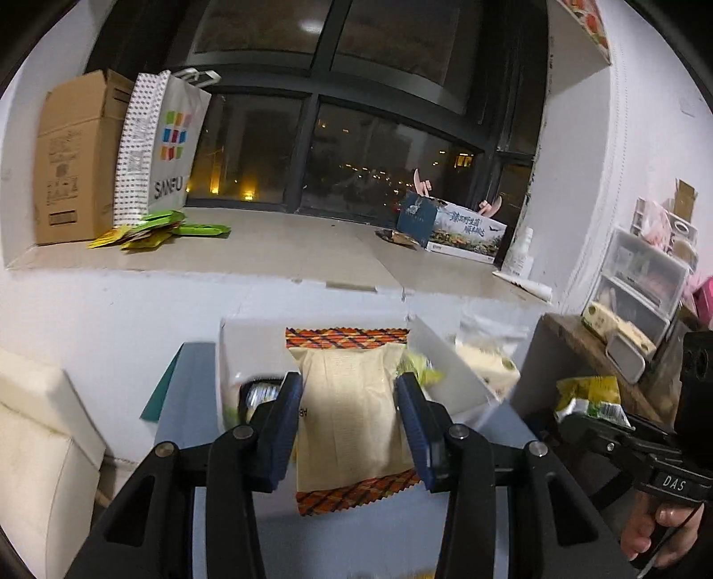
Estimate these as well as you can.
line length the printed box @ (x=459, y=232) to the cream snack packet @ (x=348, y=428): 81.1 cm
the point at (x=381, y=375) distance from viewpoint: 12.2 cm
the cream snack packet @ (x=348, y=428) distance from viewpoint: 10.9 cm
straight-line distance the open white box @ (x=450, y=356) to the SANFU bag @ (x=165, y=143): 79.2 cm
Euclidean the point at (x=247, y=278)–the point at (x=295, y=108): 68.0 cm
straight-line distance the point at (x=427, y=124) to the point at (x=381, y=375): 99.0 cm
